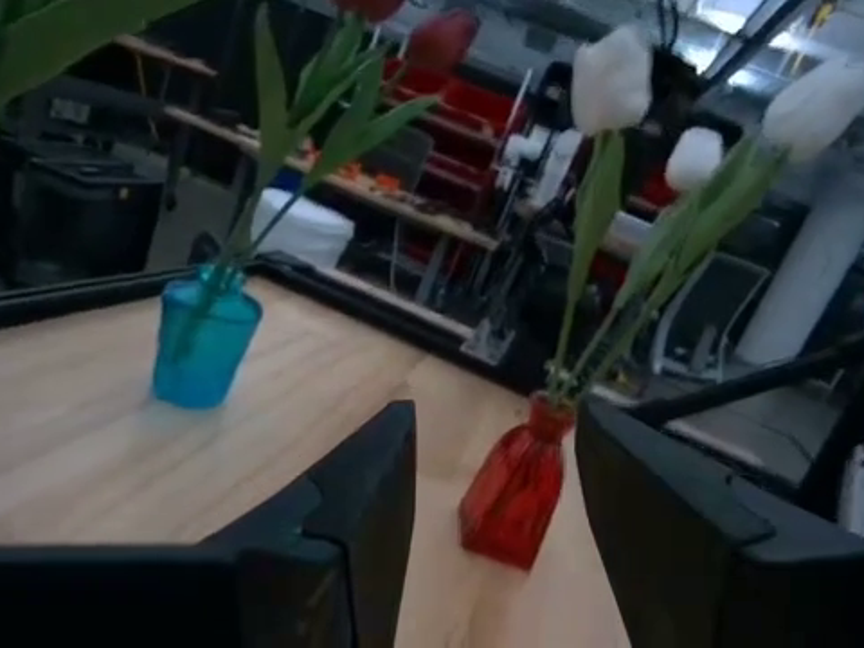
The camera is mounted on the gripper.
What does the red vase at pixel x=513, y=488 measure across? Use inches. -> 2.2 inches
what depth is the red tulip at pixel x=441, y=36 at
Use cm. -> 37.1 centimeters
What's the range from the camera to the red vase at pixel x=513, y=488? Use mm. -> 380 millimeters
